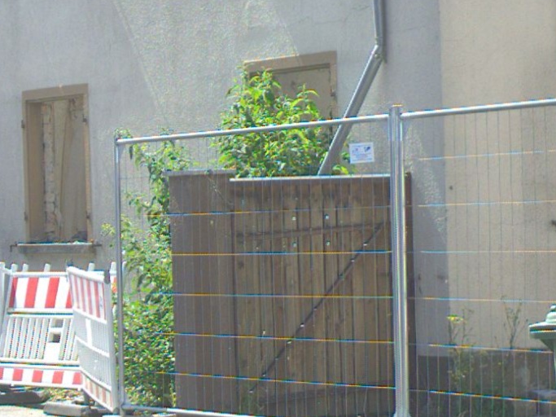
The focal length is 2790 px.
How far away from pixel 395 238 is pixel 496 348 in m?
1.00

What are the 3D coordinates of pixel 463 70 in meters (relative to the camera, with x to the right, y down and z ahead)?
(1.23, -0.91, 18.58)

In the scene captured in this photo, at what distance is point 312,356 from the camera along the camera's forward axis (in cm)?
1843

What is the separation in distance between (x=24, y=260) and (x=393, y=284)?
706 centimetres

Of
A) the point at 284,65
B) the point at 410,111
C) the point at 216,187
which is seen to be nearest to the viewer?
the point at 216,187

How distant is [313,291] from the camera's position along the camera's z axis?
725 inches

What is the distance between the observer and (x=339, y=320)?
1852 cm

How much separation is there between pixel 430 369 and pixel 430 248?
2.65 ft

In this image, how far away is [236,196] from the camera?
17775 mm

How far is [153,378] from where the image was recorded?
19947mm

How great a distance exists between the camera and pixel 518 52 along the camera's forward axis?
18.7 metres

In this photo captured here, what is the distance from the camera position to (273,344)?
1828 cm

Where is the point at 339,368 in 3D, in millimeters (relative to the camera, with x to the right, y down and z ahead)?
(404, 1053, 18532)

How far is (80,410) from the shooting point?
2101cm

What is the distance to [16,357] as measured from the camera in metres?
23.0

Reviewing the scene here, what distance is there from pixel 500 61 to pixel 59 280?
524cm

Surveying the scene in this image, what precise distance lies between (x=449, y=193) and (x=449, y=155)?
0.25m

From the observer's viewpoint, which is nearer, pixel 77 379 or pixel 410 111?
pixel 410 111

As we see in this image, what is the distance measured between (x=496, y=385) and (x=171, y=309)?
300 cm

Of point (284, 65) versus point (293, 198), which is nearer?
point (293, 198)

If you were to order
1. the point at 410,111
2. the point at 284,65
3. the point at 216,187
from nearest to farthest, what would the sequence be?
1. the point at 216,187
2. the point at 410,111
3. the point at 284,65

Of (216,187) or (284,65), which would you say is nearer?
(216,187)

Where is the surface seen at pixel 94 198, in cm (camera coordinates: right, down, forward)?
(-170, -9, 2585)
